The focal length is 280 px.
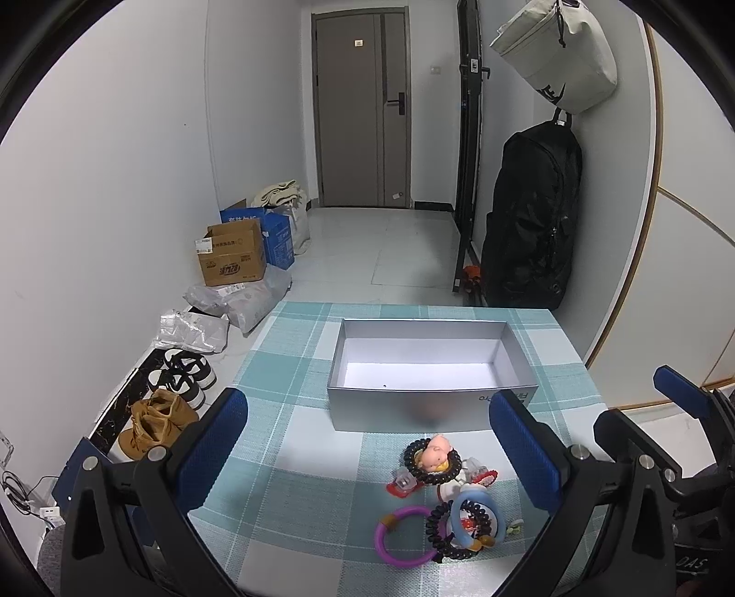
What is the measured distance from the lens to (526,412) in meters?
0.083

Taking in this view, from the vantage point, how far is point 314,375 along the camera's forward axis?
0.310 m

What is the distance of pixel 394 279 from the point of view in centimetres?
136.0

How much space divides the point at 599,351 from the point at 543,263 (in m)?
0.217

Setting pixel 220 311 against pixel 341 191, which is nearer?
pixel 220 311

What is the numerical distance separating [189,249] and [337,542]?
1.207 meters

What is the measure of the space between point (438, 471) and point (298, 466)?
120 millimetres

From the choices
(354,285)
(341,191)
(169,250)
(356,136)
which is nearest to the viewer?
(169,250)

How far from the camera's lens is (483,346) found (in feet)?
0.991

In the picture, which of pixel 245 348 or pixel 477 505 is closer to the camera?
pixel 477 505

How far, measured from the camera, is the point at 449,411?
0.735ft

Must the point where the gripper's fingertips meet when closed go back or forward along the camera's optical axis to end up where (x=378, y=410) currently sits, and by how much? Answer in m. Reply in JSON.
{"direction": "forward", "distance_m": 0.097}

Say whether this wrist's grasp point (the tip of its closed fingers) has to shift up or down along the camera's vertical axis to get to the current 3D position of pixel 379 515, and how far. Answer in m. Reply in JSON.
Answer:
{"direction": "down", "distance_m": 0.123}

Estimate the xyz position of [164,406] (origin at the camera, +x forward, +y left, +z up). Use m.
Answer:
(0.645, 0.599, -0.274)

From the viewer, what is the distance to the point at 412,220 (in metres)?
2.159

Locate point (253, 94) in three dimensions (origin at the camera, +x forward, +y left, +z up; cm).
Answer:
(120.5, 67.5, 129.6)

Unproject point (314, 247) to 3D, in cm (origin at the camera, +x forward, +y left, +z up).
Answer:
(171.9, 32.6, 41.2)

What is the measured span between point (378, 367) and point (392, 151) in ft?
7.750

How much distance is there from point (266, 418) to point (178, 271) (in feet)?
3.291

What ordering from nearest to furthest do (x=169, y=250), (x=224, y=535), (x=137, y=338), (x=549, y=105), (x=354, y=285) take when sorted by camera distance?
(x=224, y=535), (x=549, y=105), (x=137, y=338), (x=169, y=250), (x=354, y=285)

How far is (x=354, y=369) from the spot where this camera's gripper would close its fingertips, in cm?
18.8

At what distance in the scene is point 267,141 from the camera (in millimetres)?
1519

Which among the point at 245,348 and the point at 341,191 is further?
the point at 341,191

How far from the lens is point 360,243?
1763 millimetres

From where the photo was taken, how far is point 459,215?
6.832ft

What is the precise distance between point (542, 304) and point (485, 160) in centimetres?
100.1

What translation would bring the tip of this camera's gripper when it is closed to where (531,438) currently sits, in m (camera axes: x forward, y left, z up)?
(-0.060, -0.051, -0.004)
